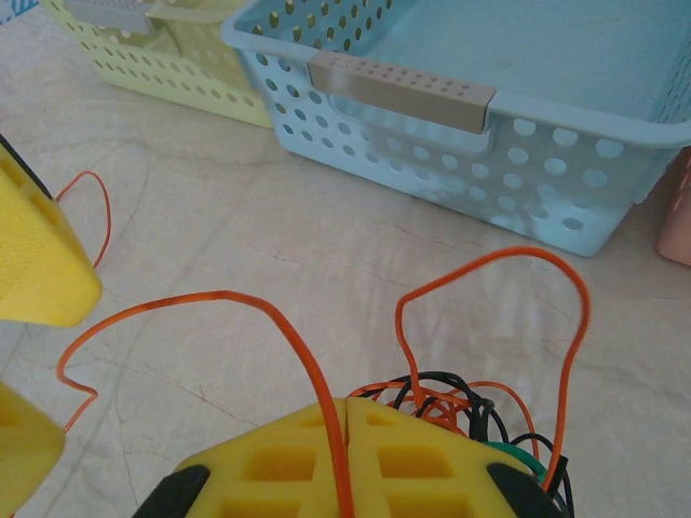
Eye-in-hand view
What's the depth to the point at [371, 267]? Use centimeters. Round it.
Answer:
Maybe 22 cm.
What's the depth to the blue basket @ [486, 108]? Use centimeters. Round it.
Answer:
Maybe 15 cm.
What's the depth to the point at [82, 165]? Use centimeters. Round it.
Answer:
Maybe 31 cm.
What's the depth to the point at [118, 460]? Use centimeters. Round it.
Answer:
Maybe 18 cm.
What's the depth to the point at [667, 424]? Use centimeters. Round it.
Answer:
Maybe 16 cm.
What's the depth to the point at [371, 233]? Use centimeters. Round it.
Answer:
Maybe 23 cm.
